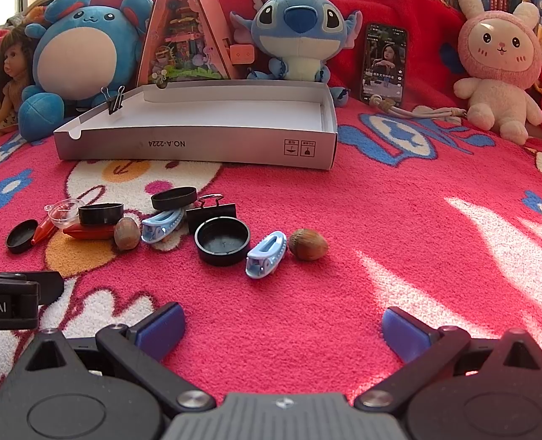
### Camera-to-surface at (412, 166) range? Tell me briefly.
Somewhere near 28.6 cm.

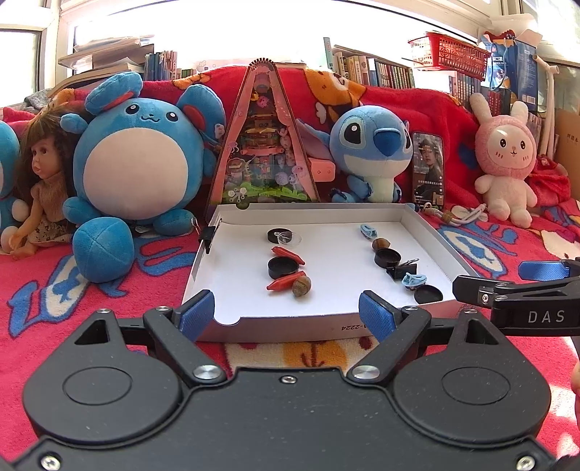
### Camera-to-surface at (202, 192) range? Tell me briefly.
Somewhere near 40.3 cm.

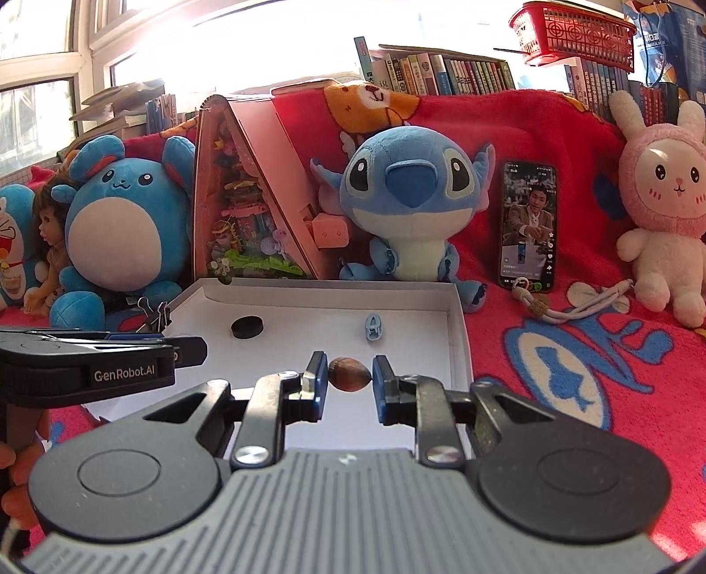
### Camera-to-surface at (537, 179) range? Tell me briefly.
Somewhere near 35.1 cm.

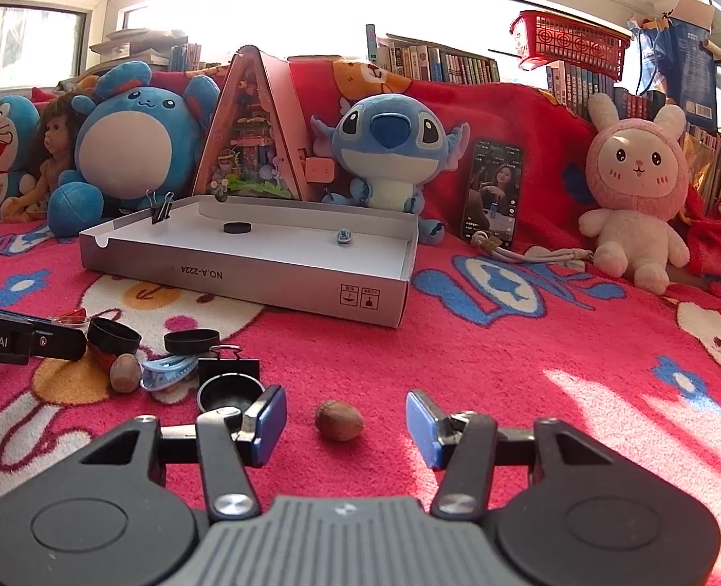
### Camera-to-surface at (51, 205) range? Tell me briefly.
Somewhere near 35.1 cm.

